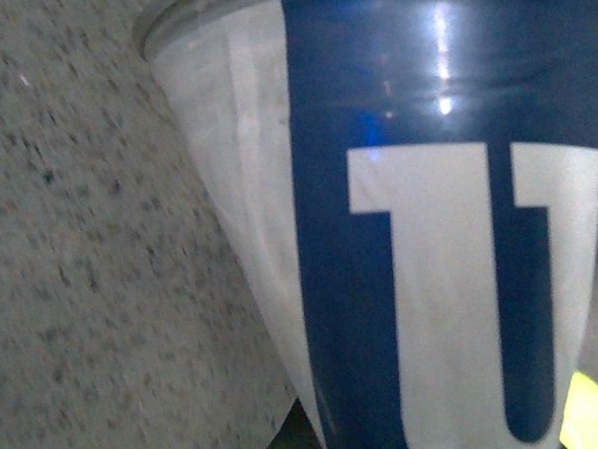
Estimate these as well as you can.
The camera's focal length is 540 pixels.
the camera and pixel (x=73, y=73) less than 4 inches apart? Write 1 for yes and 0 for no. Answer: 0
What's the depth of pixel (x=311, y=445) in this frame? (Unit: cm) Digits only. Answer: 6.5
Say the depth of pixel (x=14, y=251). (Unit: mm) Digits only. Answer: 134
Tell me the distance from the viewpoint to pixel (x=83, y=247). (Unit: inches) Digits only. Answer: 5.7
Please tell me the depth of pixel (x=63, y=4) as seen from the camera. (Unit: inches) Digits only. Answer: 5.6
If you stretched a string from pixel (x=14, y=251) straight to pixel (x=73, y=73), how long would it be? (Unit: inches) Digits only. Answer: 1.9
